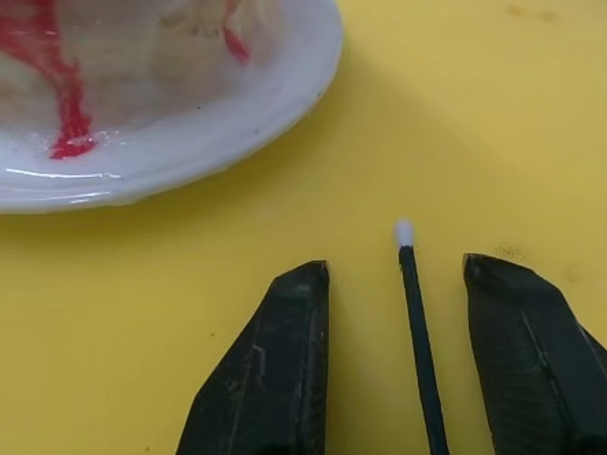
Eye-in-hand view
Under 2 inches from the camera, the spot at (21, 95)? -> no
I want to know how far the match @ (422, 372) is from the camera. -> about 3.6 inches
Tell me the distance from the viewpoint to the spot at (155, 152). -> about 4.2 inches
Okay, how far behind the spot at (532, 304) does the spot at (317, 233) sit? -> about 1.4 inches
